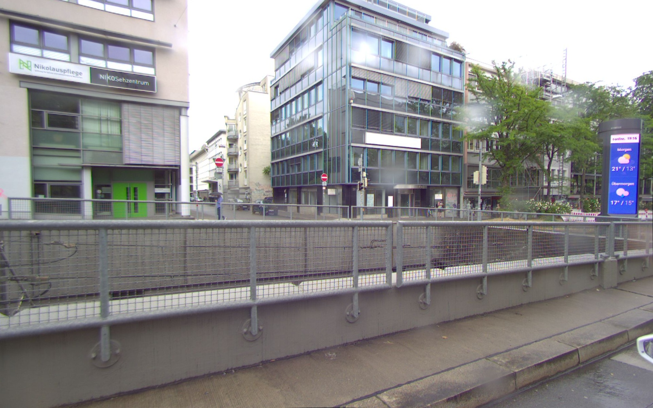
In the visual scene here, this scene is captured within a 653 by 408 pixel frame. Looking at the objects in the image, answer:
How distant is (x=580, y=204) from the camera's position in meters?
41.3

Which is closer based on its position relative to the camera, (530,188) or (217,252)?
(217,252)

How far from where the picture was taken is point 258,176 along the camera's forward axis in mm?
53746

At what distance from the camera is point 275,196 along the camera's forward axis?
43.2 meters

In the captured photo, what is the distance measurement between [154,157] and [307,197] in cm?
1706

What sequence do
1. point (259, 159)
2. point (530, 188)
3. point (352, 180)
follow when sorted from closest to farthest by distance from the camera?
point (352, 180) → point (530, 188) → point (259, 159)

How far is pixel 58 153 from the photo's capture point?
18006 mm

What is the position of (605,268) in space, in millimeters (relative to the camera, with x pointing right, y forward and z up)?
(4892, 5924, -1055)

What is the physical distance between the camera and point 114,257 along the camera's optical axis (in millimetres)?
9009

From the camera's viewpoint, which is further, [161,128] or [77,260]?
[161,128]

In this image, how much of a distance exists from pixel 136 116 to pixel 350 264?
15.6 m

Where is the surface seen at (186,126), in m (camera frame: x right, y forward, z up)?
(-8.85, 20.78, 4.76)

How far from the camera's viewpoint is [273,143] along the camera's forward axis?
136 feet

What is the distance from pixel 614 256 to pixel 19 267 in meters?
12.9

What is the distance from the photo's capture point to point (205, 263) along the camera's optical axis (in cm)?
1024

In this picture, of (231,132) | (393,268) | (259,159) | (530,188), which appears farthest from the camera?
(231,132)

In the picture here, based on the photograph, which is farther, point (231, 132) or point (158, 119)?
point (231, 132)

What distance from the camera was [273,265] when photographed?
445 inches

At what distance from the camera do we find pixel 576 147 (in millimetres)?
31196

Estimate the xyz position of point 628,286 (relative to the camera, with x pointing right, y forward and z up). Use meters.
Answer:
(5.25, 5.86, -1.35)

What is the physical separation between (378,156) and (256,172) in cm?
2928

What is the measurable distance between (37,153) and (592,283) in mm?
23366

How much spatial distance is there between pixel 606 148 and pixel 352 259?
12146mm
